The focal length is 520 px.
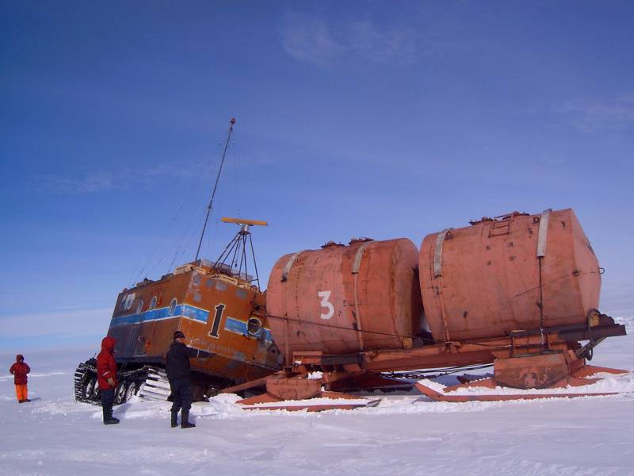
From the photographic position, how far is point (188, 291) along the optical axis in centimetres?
1221

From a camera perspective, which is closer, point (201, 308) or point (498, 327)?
point (498, 327)

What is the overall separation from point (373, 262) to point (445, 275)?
1.47 m

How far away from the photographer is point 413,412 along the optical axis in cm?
762

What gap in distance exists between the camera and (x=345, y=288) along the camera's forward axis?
32.2 ft

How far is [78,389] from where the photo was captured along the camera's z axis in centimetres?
1520

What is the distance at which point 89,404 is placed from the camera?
13.5 m

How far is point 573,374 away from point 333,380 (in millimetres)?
4149

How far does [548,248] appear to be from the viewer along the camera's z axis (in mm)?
8148

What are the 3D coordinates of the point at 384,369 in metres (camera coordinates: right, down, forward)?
(1.25, 2.43, 9.59)

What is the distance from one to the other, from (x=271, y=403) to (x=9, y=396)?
44.0 ft

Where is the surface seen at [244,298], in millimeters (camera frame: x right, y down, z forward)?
(-1802, 1507, 12883)

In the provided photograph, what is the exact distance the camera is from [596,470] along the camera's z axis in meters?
3.65

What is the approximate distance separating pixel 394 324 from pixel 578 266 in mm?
3196

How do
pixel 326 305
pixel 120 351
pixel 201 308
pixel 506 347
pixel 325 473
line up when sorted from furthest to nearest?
1. pixel 120 351
2. pixel 201 308
3. pixel 326 305
4. pixel 506 347
5. pixel 325 473

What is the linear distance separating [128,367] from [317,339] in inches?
274

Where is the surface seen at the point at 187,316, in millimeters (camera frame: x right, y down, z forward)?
(-3011, 1814, 12047)

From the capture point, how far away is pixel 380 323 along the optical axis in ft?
31.2

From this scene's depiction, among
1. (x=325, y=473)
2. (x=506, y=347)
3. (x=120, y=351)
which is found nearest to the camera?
(x=325, y=473)

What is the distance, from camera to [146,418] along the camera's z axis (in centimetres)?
902

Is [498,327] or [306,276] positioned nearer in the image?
[498,327]

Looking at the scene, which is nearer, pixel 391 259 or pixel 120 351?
pixel 391 259

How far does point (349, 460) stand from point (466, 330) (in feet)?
15.2
